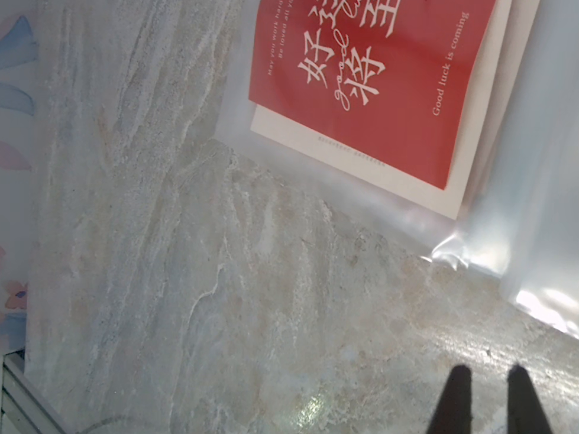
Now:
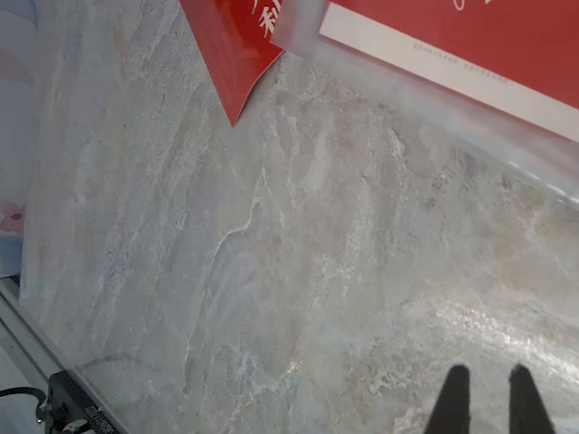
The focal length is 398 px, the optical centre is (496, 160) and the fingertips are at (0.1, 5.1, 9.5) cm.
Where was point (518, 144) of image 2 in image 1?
[402, 212]
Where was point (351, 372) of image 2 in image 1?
[303, 413]
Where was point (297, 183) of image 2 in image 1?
[252, 249]
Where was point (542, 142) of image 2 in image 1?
[416, 210]
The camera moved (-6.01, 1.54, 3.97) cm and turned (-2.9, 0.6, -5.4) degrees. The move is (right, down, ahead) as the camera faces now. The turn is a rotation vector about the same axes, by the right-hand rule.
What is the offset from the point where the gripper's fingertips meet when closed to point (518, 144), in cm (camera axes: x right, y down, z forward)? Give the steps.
Match in image 1: (402, 212)
Lens distortion: small
With the camera's turn undone = (402, 212) rotated by (2.9, -0.6, 5.4) degrees = (395, 183)
Shift in x = 395 - 518 = -123 px
Pixels from centre = 395 - 496 = -101 px
Depth = (focal length * move right - pixels from centre * move ahead) / shift = (398 * (-6.01) - (-101) * 3.97) / (-123) = (-2391.98 - (-400.97)) / (-123) = -1991.01 / (-123) = 16.2 cm
Right of the camera = (x - centre x) * depth / focal length = (518 - 496) * 16.2 / 398 = 0.9 cm
Down from the camera = (y - centre y) * depth / focal length = (144 - 160) * 16.2 / 398 = -0.7 cm
Offset = (right, down, depth) - fingertips = (0.9, -0.7, 16.2) - (0.1, 5.1, 9.5) = (0.8, -5.8, 6.7) cm
Would closing now pinch that exact spot? no
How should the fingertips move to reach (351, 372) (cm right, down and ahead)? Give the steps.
Match in image 1: (303, 413)
Lens distortion: small
With the camera's turn undone = (303, 413) rotated by (2.9, -0.6, 5.4) degrees = (282, 368)
Shift in x = 282 - 351 = -69 px
Pixels from centre = 282 - 496 = -214 px
Depth = (focal length * move right - pixels from centre * move ahead) / shift = (398 * (-6.01) - (-214) * 3.97) / (-69) = (-2391.98 - (-849.58)) / (-69) = -1542.4 / (-69) = 22.4 cm
Right of the camera ~ -8.1 cm
Down from the camera ~ 11.1 cm
Offset = (right, down, depth) - fingertips = (-8.1, 11.1, 22.4) - (0.1, 5.1, 9.5) = (-8.2, 6.0, 12.9) cm
Would closing now pinch that exact spot? no
